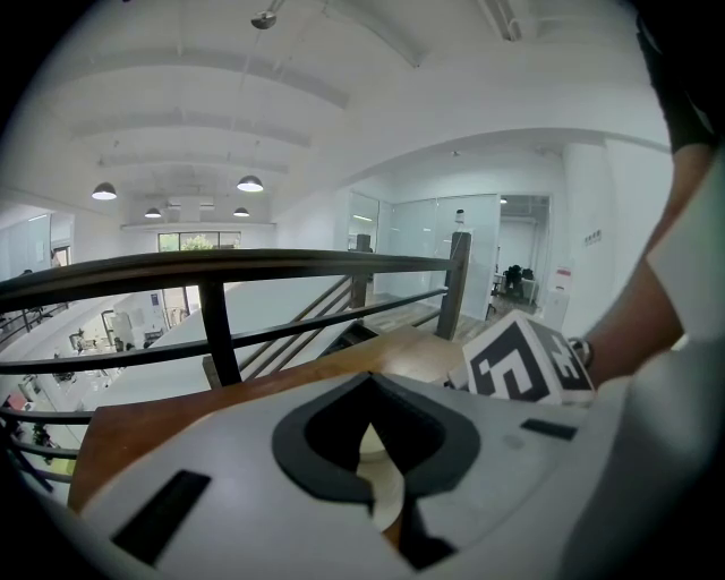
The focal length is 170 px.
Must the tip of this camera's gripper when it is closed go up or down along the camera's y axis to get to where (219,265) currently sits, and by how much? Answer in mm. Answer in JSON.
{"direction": "up", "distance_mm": 106}

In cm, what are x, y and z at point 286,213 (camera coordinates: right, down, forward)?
(-220.7, -215.9, 439.0)

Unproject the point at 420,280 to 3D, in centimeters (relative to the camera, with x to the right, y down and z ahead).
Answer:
(124.1, -19.4, 360.5)

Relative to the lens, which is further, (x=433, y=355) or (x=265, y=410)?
(x=433, y=355)

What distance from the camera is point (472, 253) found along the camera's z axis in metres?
2.87

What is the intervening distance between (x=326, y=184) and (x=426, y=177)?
2.13 m

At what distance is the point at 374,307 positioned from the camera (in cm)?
73.9

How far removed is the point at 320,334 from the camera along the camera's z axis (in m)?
2.19

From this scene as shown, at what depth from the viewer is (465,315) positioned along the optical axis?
311.1 cm

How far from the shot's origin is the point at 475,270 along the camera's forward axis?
9.460 ft

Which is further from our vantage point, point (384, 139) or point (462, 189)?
point (462, 189)

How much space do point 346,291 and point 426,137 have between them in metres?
2.11

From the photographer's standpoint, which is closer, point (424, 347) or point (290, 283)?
point (424, 347)

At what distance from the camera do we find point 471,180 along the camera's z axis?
8.436ft

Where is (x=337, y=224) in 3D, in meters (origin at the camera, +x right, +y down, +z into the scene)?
(-0.507, -1.228, 3.116)

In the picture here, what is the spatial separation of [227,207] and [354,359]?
636.7 cm

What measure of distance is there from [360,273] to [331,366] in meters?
0.33

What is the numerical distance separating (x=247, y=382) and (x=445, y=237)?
145.92 inches

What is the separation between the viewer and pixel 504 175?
213.0 cm

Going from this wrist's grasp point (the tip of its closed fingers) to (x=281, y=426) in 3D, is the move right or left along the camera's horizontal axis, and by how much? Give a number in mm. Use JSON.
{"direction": "left", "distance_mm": 37}

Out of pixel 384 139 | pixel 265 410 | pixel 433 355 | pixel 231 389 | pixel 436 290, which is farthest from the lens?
pixel 384 139

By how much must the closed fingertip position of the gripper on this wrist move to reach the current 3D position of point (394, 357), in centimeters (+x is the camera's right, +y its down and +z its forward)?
(8.4, 14.9, 37.2)

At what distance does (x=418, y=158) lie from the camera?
1.65 metres

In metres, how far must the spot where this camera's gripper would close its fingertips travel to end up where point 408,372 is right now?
0.36

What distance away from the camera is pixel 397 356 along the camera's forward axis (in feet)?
1.60

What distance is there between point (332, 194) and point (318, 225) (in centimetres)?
73.3

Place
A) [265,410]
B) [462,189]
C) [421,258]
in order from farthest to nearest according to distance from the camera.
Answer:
[462,189]
[421,258]
[265,410]
